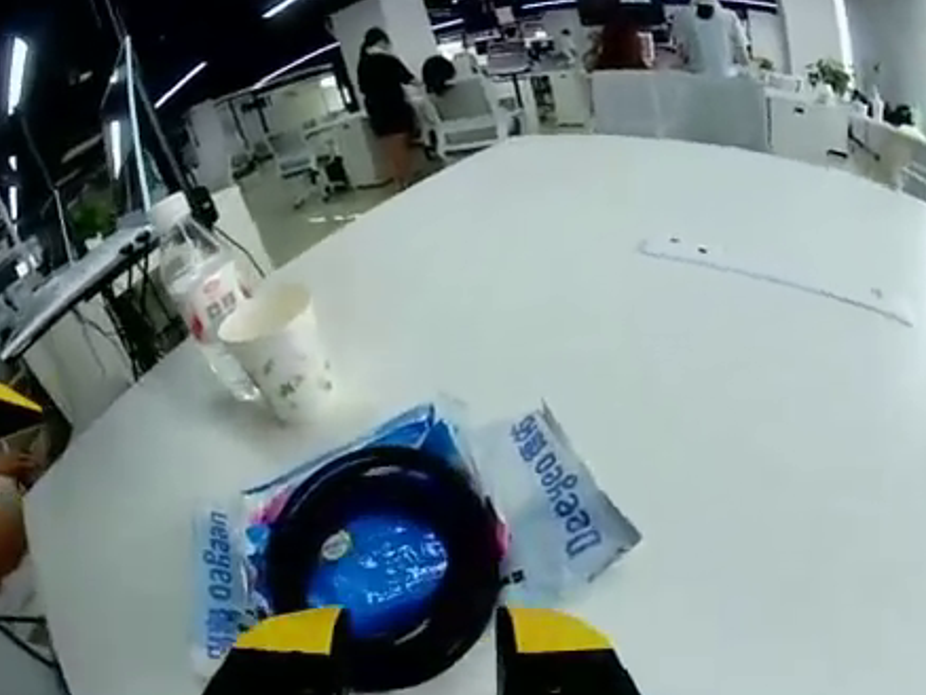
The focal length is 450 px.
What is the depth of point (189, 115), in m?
3.816
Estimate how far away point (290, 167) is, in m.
4.101
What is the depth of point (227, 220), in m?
1.744
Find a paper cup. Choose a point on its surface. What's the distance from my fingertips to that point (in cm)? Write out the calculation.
Where the fingertips would meet: at (447, 592), depth: about 12.8 cm
Paper cup: at (273, 339), depth: about 25.8 cm
Forward = object depth - fingertip depth = 25.8 - 12.8 = 13.0 cm
Right of the fingertips: about -9.3 cm
Down from the fingertips: about -9.8 cm
Distance = sqrt(forward^2 + right^2 + down^2) = sqrt(13.0^2 + (-9.3)^2 + (-9.8)^2) = 18.7 cm
